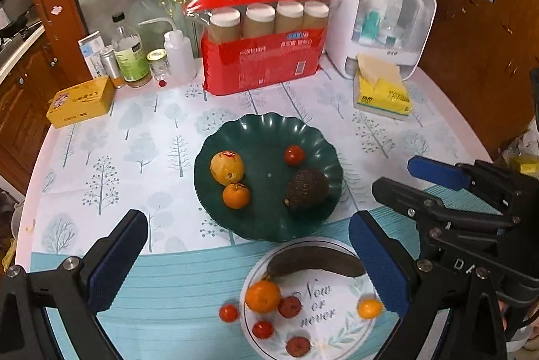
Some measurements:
**Question:** Tell me if the dark green scalloped plate at column 261, row 139 would slide into a 0.5m opening without touching the sides.
**Answer:** Yes.

**Question:** Where along the depth axis is the big yellow-orange fruit at column 226, row 164, counting from the camera, in m?
**Answer:** 0.356m.

**Question:** How wide is the big yellow-orange fruit at column 226, row 164 from the gripper's point of view, in m?
**Answer:** 0.051m.

**Question:** Between the dark green scalloped plate at column 261, row 139 and the big yellow-orange fruit at column 226, row 164, how far is it, in m?
**Answer:** 0.110m.

